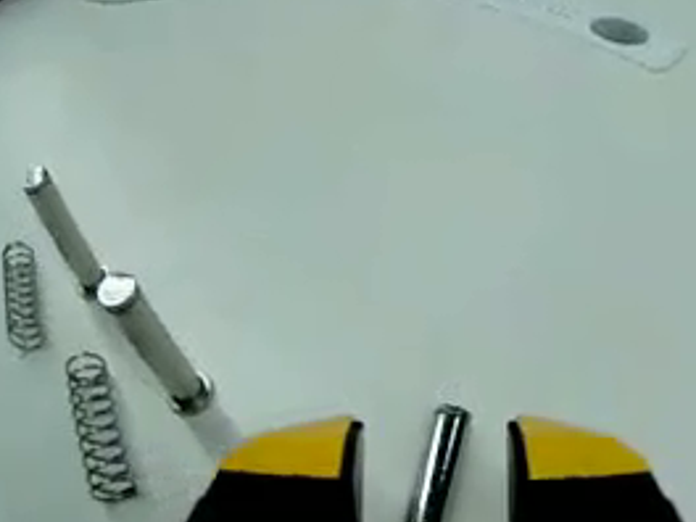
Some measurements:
I want to know how far the spot at pixel (412, 209) is from the camera. (in cm) -> 22.7 cm
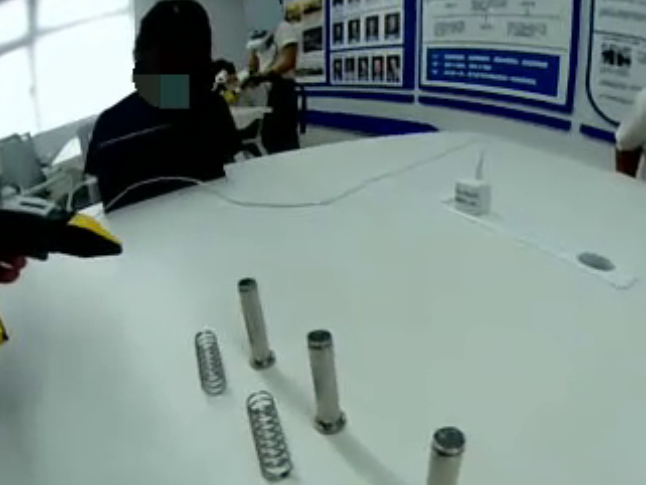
I want to know how far the spot at pixel (369, 135) is from the camera. (in cm) -> 353.5 cm
